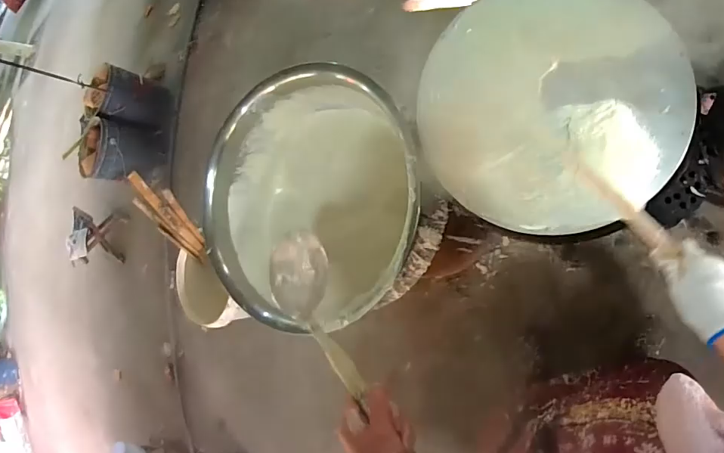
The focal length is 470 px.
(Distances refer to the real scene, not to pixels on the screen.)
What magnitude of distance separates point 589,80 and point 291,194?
677mm

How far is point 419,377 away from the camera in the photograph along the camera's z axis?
1.435 meters

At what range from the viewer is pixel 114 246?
2299mm

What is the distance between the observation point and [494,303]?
4.328 ft

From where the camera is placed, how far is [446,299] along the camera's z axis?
1.402 metres

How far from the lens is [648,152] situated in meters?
0.497

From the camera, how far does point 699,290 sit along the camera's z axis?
1.335ft

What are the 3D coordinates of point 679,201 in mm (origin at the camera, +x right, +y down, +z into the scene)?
(533, -54, 662)

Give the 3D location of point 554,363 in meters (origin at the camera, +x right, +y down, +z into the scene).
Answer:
(0.536, 0.391, 1.198)

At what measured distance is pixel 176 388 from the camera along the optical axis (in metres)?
2.125

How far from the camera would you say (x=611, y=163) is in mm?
492

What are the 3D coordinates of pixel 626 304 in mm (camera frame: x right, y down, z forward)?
(744, 219, 1155)

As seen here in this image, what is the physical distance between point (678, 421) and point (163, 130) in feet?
7.531

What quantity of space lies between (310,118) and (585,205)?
65.1cm

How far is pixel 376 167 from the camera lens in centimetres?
86.2
